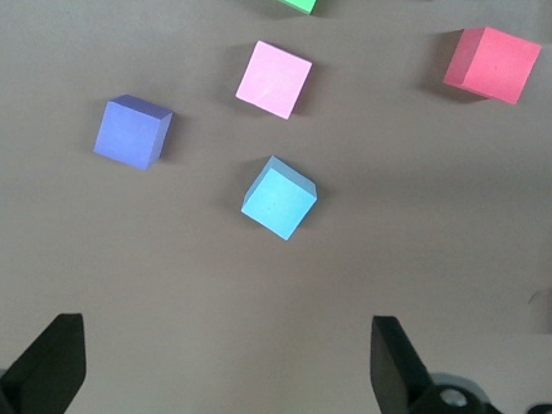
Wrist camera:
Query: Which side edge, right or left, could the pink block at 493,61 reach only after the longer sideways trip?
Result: Left.
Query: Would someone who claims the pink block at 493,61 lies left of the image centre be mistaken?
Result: Yes.
